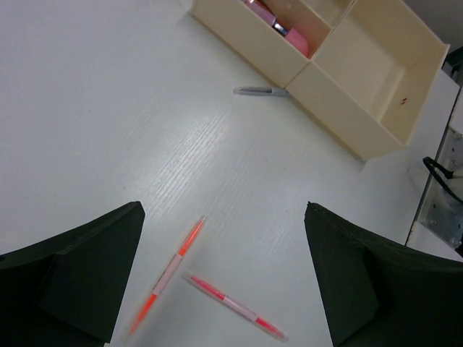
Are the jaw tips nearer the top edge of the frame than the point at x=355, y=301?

Yes.

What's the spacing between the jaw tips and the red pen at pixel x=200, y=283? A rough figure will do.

212 mm.

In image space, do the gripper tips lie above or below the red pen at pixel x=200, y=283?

Above.

